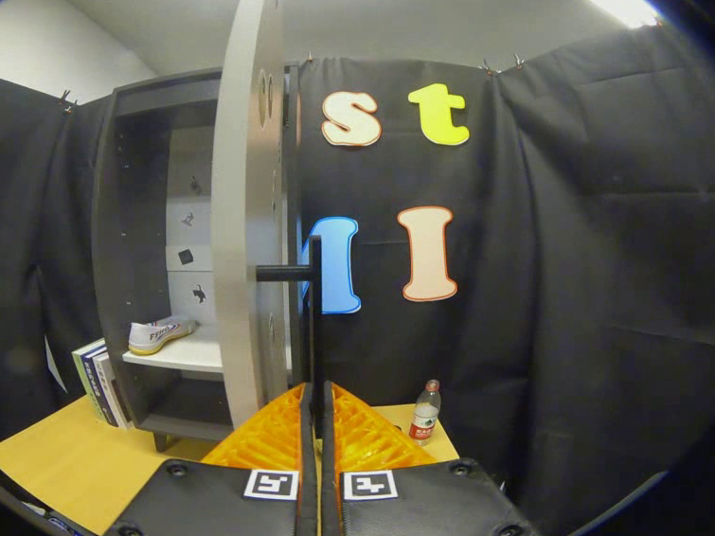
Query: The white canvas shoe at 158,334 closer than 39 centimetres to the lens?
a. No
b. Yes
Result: a
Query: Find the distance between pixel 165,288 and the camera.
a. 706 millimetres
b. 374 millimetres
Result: a
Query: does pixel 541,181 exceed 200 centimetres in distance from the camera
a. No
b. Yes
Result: a
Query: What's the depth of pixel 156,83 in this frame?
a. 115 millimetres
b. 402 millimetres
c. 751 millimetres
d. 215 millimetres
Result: b
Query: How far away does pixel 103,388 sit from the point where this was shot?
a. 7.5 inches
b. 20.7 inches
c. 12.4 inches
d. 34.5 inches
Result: b
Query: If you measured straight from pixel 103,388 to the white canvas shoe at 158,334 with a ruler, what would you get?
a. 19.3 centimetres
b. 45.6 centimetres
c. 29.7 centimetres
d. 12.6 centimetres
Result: c
